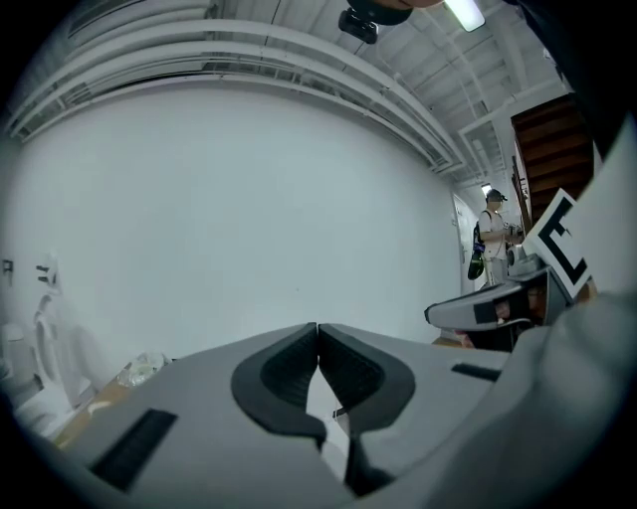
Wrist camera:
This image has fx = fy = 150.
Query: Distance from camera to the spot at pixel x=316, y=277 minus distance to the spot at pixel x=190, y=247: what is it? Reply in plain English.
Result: Approximately 25.7 centimetres.
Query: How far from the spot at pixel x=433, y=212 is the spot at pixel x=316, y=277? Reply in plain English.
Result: 183.2 centimetres or so.
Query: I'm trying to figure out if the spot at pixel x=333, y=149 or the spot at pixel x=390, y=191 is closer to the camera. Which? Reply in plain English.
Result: The spot at pixel x=333, y=149, by the look of it.
